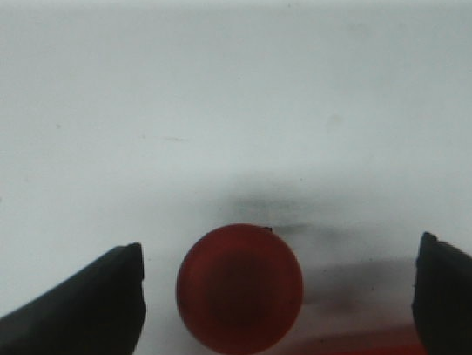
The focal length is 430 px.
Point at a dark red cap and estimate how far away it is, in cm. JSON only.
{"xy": [239, 288], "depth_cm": 13.1}
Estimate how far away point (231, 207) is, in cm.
21.1
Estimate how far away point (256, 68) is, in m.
0.23
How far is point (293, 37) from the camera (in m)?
0.23
